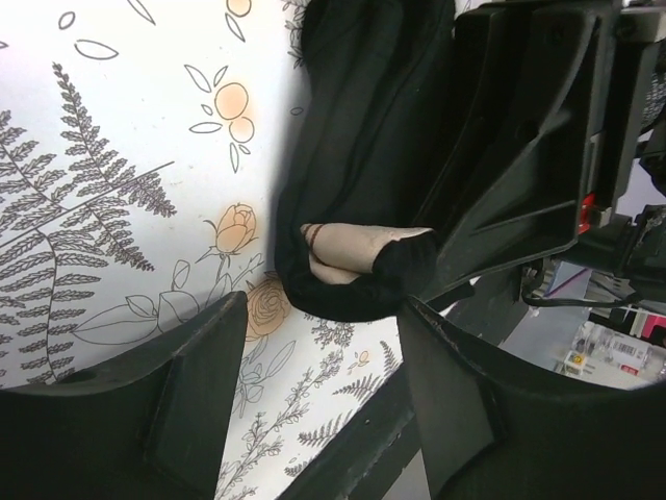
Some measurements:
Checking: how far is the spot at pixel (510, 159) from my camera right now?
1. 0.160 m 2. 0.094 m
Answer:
1
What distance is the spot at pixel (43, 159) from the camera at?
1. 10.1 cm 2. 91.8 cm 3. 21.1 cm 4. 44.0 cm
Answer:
1
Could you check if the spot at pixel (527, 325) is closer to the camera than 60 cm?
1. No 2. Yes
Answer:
2
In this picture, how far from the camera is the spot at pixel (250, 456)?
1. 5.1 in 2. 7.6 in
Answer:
2
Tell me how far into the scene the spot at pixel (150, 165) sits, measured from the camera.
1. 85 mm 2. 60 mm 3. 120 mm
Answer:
3
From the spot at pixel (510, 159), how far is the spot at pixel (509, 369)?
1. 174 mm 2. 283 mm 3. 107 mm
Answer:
3
